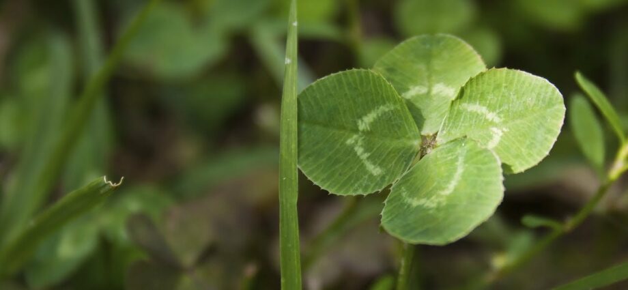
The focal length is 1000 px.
The green leaf located at 508,116 has a width of 1.6 centimeters.
Along the camera's viewing axis, the green leaf located at 508,116 is 14.2 centimeters out.
